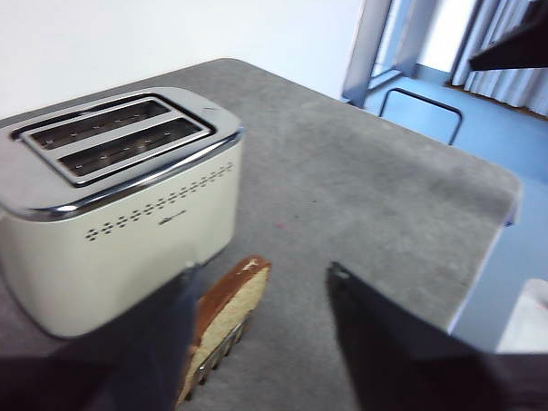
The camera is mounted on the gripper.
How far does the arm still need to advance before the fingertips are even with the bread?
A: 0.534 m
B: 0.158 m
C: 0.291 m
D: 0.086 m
B
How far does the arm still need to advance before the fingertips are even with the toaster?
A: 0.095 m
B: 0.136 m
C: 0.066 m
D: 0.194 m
D
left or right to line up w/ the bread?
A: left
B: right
A
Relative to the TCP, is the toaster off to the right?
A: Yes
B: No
B
